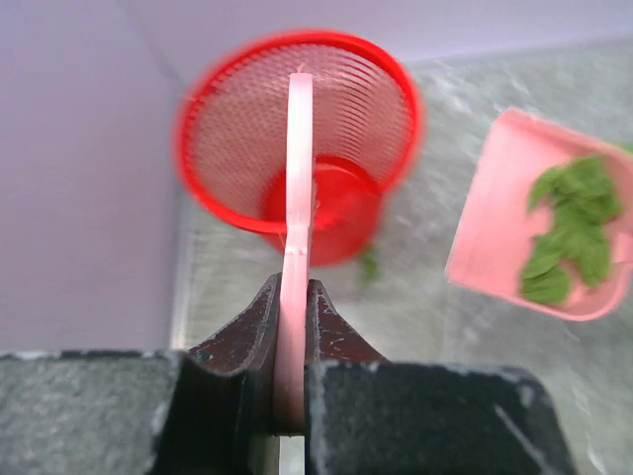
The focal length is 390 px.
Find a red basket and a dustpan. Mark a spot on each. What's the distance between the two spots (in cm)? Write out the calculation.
Red basket: pixel (368, 108), depth ≈ 49.5 cm
Dustpan: pixel (526, 143), depth ≈ 30.7 cm
Offset across the image ≈ 13.6 cm
Depth offset = 49.5 − 30.7 = 18.8 cm
Total distance = √(offset across the image² + depth offset²) = √(13.6² + 18.8²) = 23.2 cm
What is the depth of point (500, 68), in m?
0.651
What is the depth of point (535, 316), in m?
0.501
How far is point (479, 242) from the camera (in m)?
0.303
